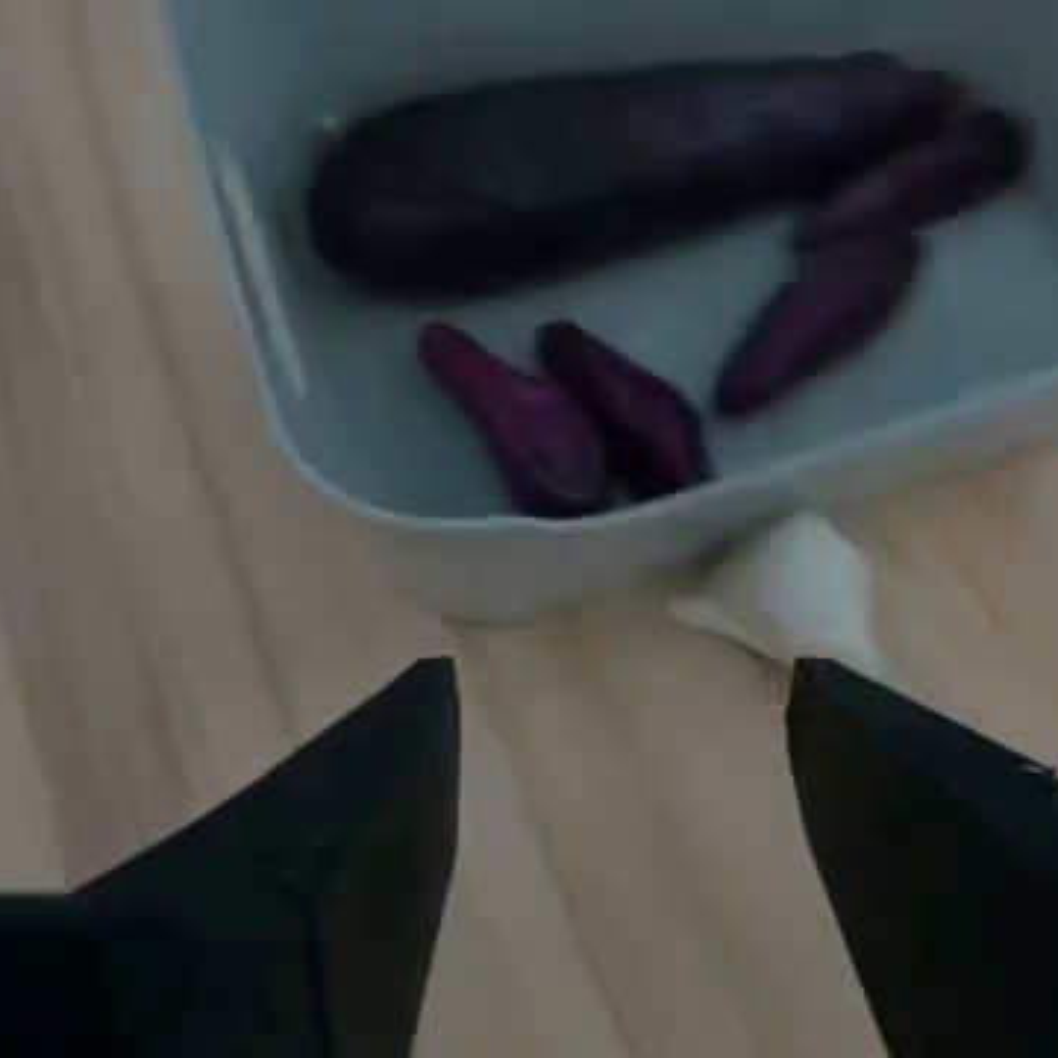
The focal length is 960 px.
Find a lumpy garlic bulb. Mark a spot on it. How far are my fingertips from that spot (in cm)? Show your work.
Where the fingertips would meet: pixel (637, 700), depth ≈ 10.9 cm
Lumpy garlic bulb: pixel (797, 589), depth ≈ 19.7 cm
Ahead = object depth − fingertip depth = 19.7 − 10.9 = 8.8 cm
Right of the fingertips ≈ 4.1 cm
Down from the fingertips ≈ -0.8 cm
Total distance = √(ahead² + right² + down²) = √(8.8² + 4.1² + (-0.8)²) = 9.7 cm
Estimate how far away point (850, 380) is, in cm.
22.5
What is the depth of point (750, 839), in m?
0.192
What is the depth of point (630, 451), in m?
0.198
